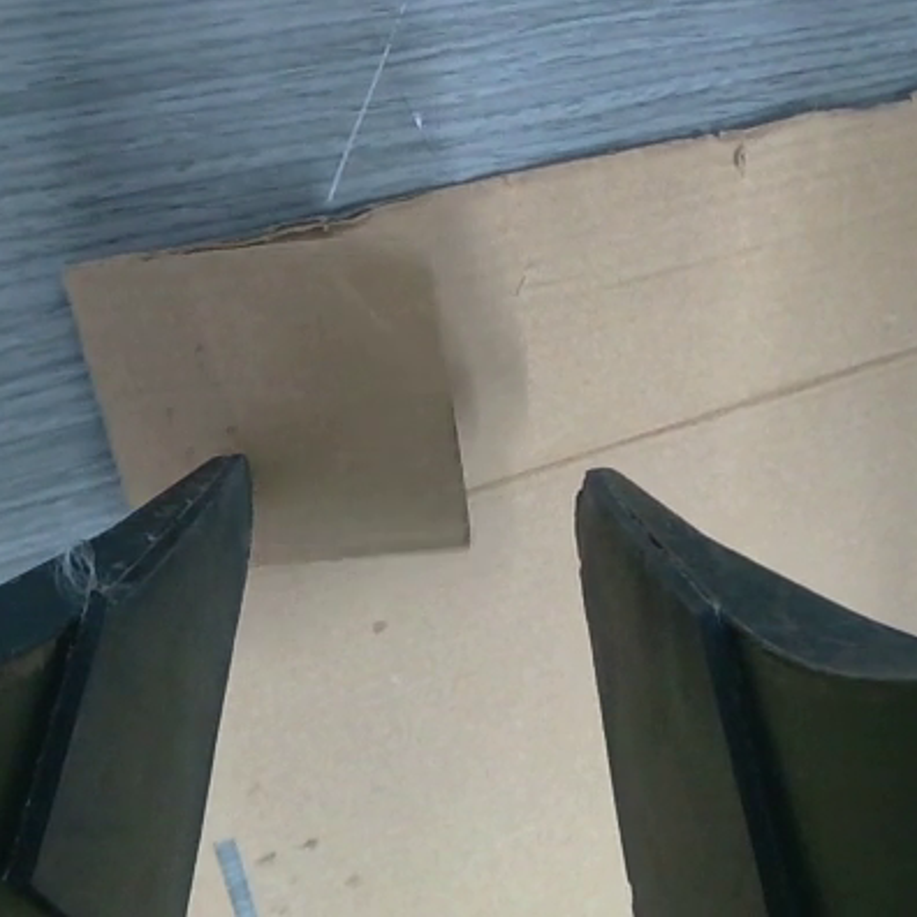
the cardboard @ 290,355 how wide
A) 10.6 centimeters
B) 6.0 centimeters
B
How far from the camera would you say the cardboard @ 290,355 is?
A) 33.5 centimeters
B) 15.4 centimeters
B
